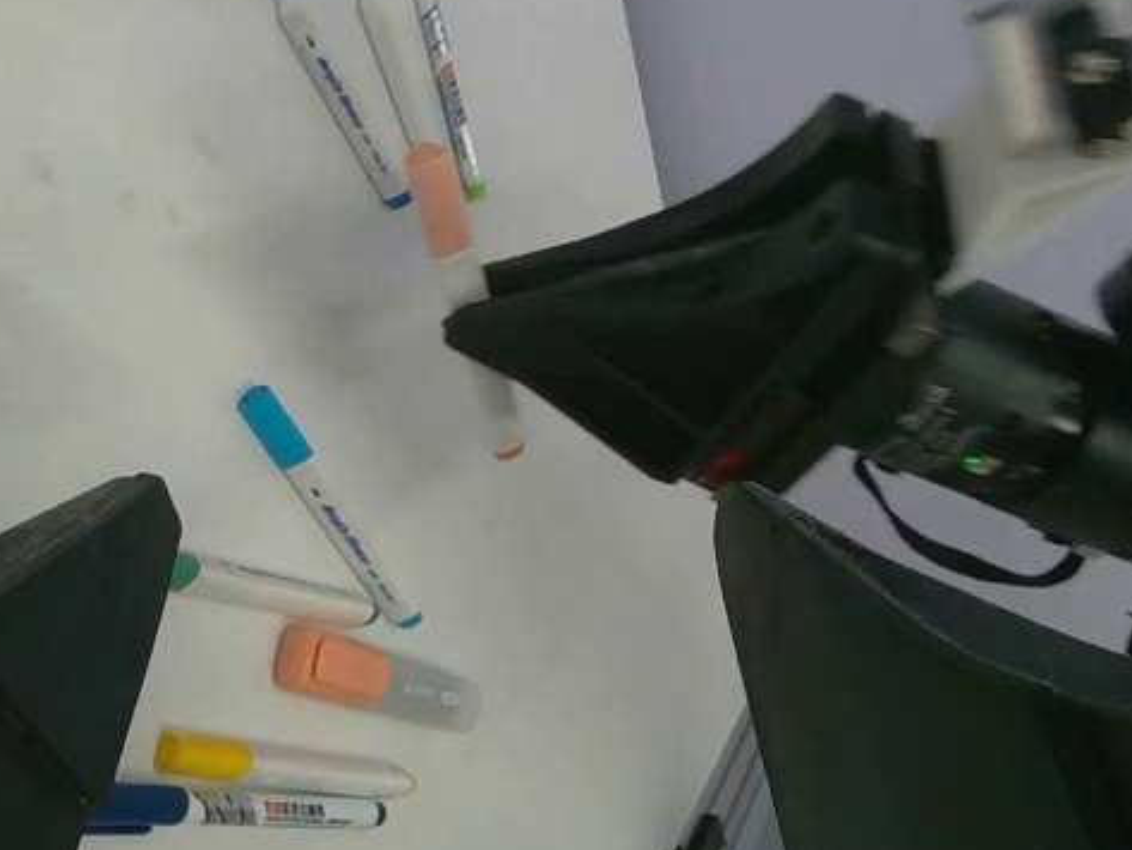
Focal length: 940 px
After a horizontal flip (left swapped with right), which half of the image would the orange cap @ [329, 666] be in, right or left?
right
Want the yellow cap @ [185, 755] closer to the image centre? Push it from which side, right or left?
left
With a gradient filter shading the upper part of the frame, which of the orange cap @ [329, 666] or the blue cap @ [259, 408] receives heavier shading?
the blue cap
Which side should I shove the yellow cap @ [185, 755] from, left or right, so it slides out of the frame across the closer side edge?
right
